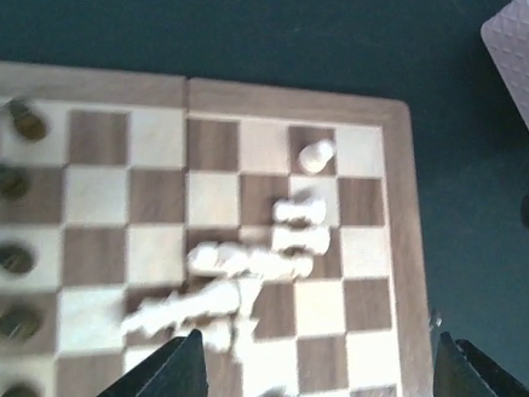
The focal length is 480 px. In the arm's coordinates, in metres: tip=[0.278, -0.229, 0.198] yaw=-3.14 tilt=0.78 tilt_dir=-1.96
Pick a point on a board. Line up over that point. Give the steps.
Board: at (151, 166)
Where the gripper would land: (214, 341)
Error right in the picture ~ -0.037 m
Error up in the picture ~ 0.089 m
Picture right, in the arm's axes = (cos(yaw), sin(yaw)) = (cos(-3.14), sin(-3.14)) = (-1.000, -0.002)
Picture up, in the arm's axes = (-sin(yaw), cos(yaw)) = (0.002, -1.000)
Move = error right * picture right + error up * picture up = -0.037 * (-1.000, -0.002) + 0.089 * (0.002, -1.000) = (0.037, -0.089) m
Target = tip + move = (0.278, -0.229) + (0.037, -0.089) = (0.315, -0.318) m
Length of the move = sqrt(0.037**2 + (-0.089)**2) = 0.096 m
Lined up before moving (within 0.02 m)? 0.096 >= 0.02, so no
